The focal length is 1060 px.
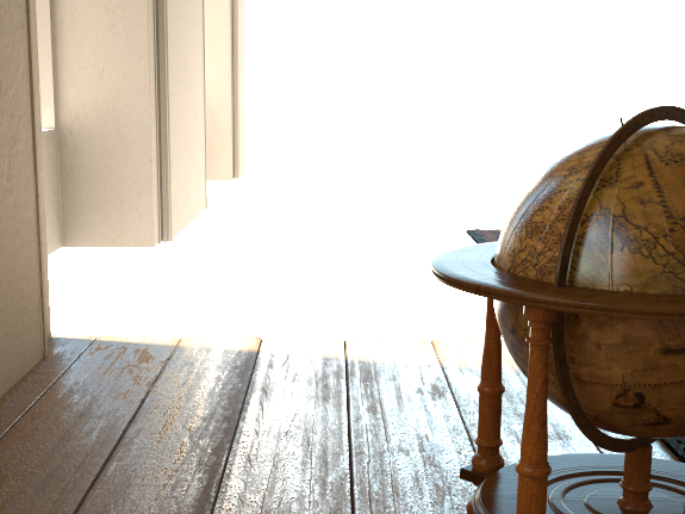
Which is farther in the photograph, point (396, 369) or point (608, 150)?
point (396, 369)

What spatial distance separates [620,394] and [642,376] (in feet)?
0.30

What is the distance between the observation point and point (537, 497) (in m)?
2.83

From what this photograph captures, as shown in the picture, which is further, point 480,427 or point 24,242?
point 24,242

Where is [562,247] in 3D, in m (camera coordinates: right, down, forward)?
(0.57, -0.02, 2.80)

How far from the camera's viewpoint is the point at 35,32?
6093mm

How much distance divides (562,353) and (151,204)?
7.72 metres

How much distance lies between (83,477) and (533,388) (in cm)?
204

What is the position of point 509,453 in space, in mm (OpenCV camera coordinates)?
(695, 823, 4437)

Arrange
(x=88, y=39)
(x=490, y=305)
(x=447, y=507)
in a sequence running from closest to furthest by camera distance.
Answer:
(x=490, y=305)
(x=447, y=507)
(x=88, y=39)

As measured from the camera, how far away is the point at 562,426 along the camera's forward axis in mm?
4820

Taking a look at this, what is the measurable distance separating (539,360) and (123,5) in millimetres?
7971

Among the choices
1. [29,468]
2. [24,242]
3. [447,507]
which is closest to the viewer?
[447,507]

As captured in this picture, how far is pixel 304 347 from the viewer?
623 cm

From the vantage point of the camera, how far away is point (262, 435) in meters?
4.61

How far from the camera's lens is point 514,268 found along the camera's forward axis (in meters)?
3.01

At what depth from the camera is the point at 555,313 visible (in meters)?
2.75

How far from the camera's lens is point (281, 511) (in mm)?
3773

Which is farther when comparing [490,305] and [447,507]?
[447,507]

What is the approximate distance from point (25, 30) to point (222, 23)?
12.3 metres

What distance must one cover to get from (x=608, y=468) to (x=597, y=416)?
2.25ft

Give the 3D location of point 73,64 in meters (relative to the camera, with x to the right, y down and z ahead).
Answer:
(-2.55, -1.81, 9.94)

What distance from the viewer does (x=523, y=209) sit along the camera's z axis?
3069 millimetres
